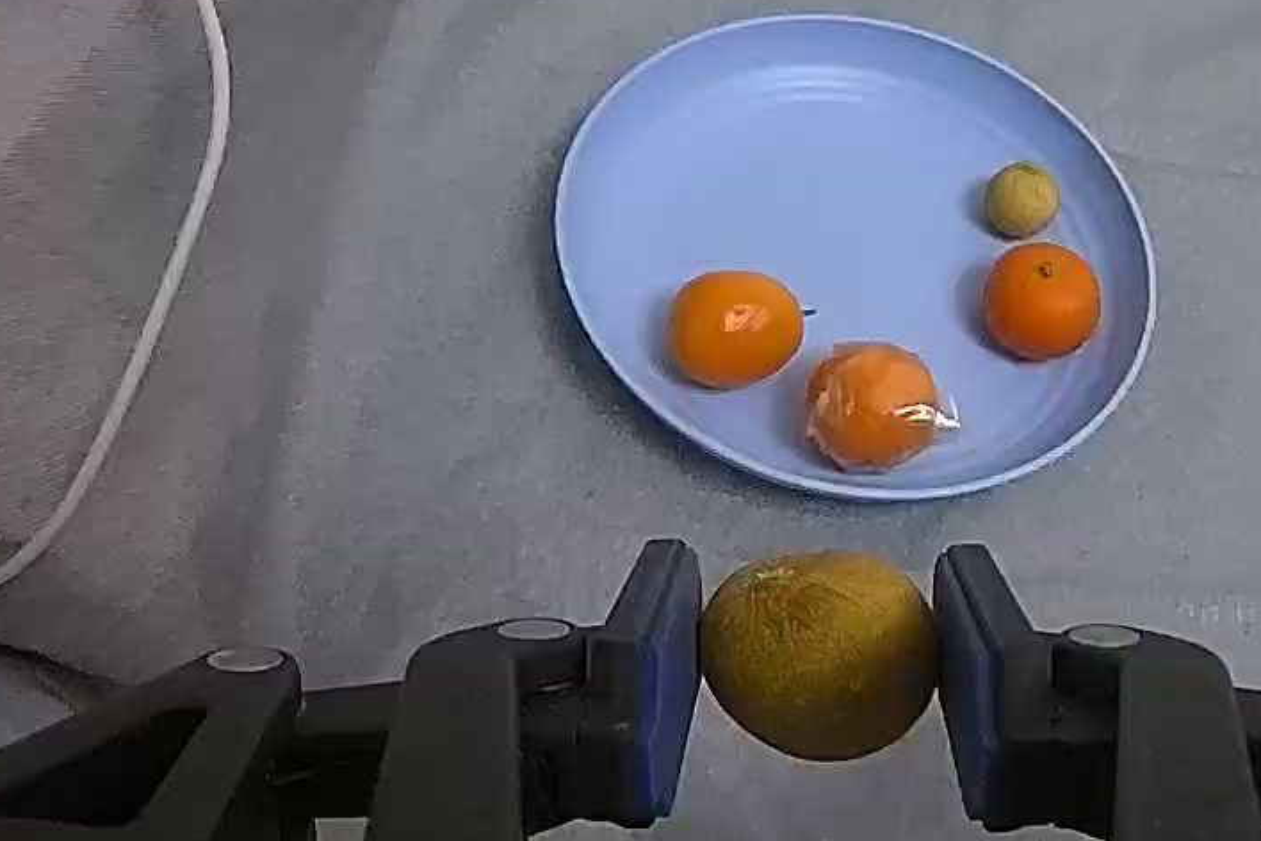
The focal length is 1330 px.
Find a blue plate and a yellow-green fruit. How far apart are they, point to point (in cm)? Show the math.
Blue plate: pixel (827, 161), depth ≈ 45.1 cm
Yellow-green fruit: pixel (818, 642), depth ≈ 12.8 cm
Gap across the image ≈ 7.0 cm
Depth gap = 45.1 − 12.8 = 32.3 cm
Distance = √(gap across the image² + depth gap²) = √(7.0² + 32.3²) = 33.0 cm
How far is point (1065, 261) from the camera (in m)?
0.41
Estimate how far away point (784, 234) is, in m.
0.43
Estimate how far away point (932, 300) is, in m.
0.42
